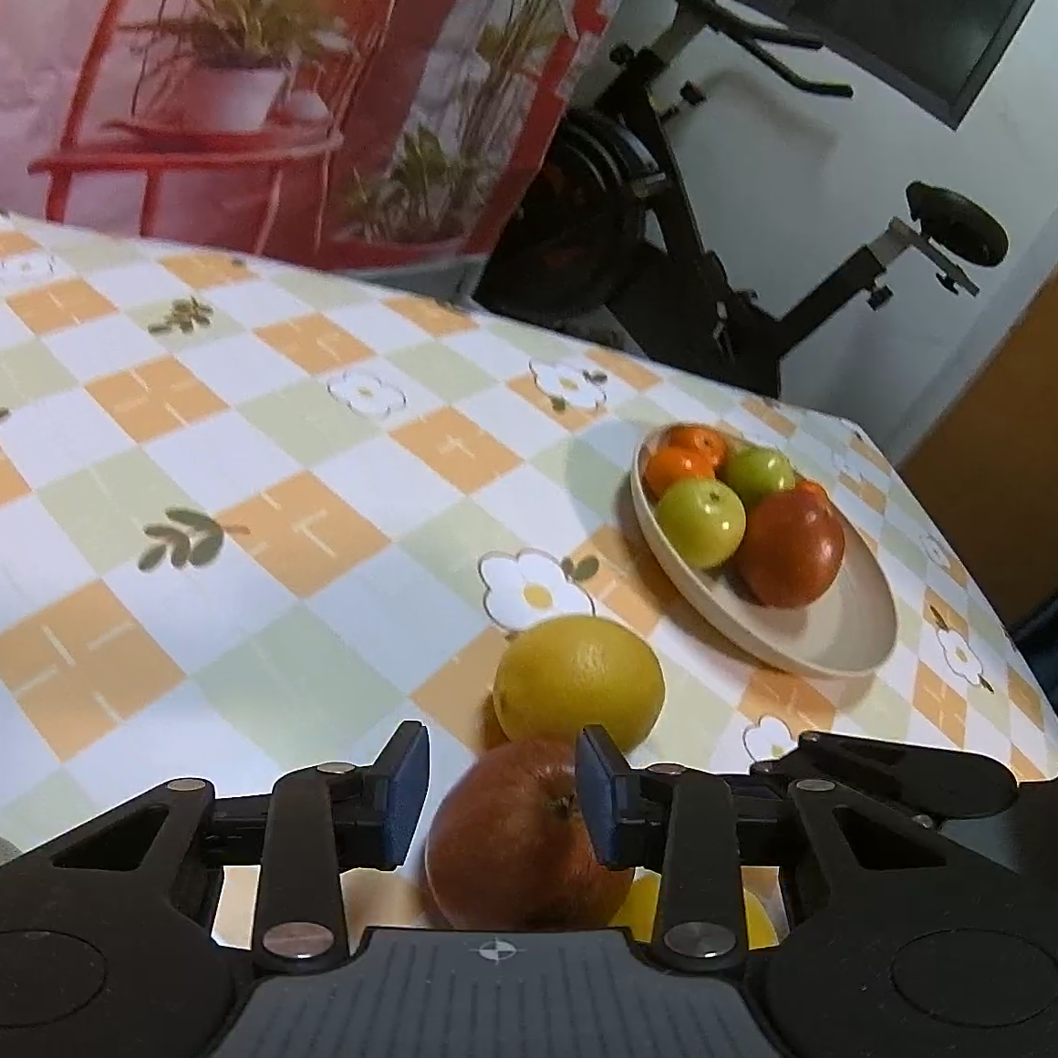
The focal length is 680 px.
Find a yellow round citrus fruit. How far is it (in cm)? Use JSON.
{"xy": [570, 671], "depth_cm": 21.5}
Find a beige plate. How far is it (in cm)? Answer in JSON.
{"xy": [844, 635], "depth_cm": 37.0}
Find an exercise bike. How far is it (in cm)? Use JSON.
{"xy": [575, 252], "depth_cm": 128.9}
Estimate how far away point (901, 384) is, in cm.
127.6
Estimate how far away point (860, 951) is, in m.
0.053
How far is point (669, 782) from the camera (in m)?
0.108
